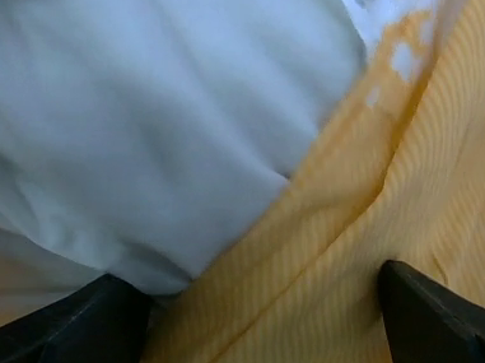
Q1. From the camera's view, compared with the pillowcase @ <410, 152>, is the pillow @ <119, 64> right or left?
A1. left

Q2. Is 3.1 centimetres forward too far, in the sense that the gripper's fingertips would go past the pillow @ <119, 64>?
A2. yes

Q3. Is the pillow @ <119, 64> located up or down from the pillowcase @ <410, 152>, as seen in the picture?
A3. up

